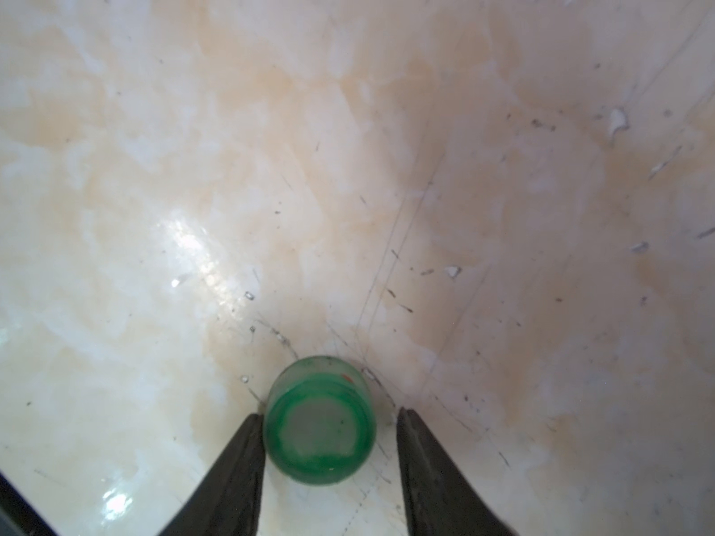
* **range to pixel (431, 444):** 8.1 cm
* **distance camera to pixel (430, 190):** 9.1 cm
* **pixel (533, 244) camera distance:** 9.9 cm
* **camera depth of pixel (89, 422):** 8.9 cm
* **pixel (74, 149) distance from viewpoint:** 7.6 cm
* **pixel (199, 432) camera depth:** 9.4 cm
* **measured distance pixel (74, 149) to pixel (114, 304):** 4.2 cm
